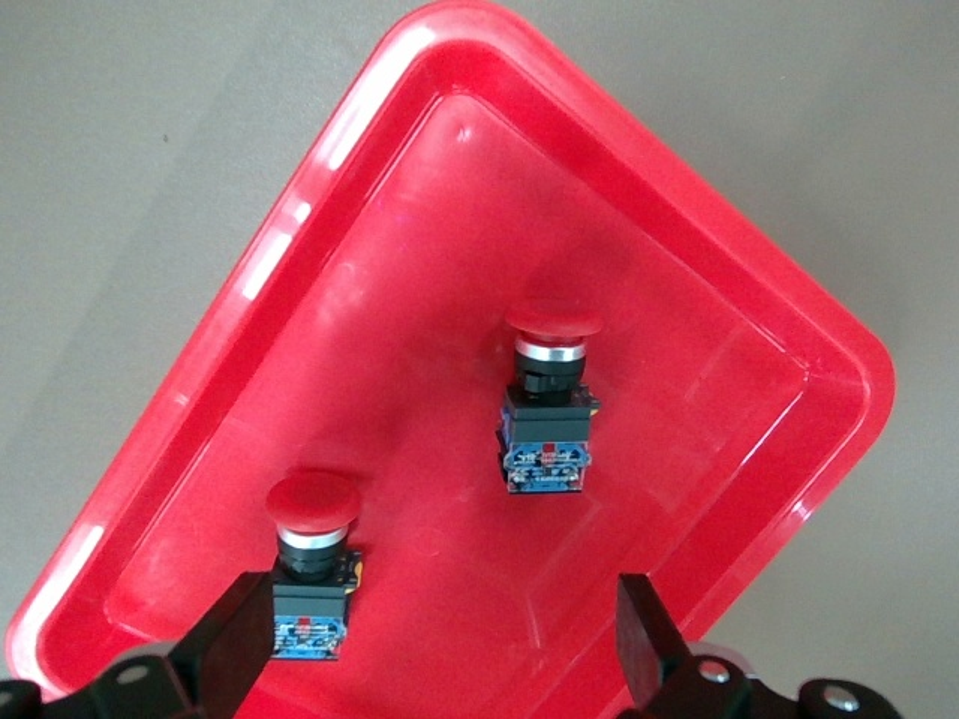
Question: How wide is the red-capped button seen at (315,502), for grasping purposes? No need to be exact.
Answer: 4cm.

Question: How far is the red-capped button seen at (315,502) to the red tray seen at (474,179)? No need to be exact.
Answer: 15cm.

